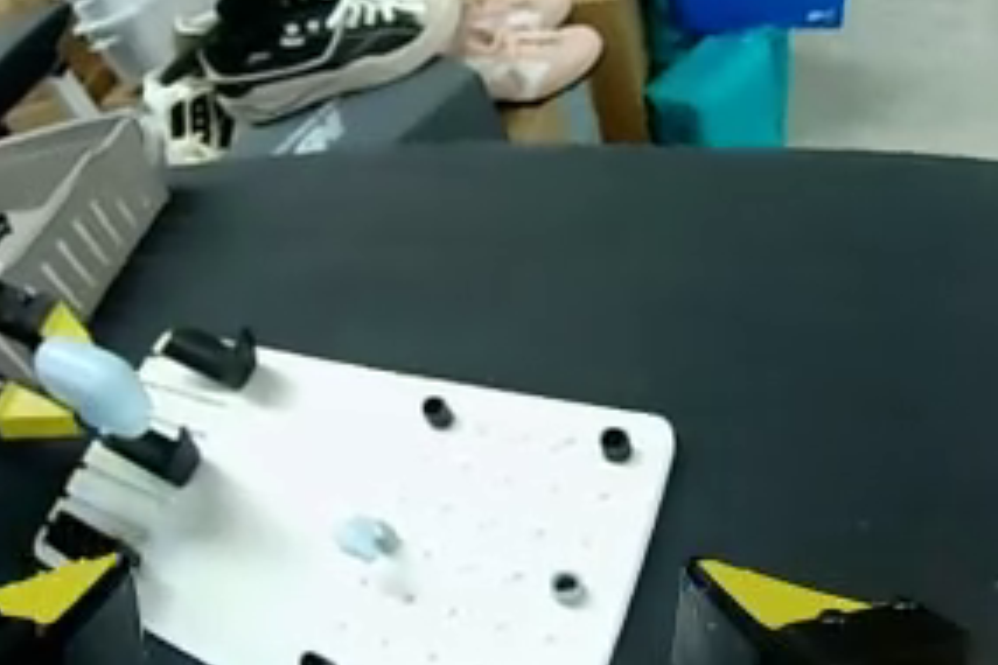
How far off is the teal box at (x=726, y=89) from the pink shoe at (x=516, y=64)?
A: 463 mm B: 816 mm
A
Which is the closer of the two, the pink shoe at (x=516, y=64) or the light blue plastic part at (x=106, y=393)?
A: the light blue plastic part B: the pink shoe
A
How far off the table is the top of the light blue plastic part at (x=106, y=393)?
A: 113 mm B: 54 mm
A
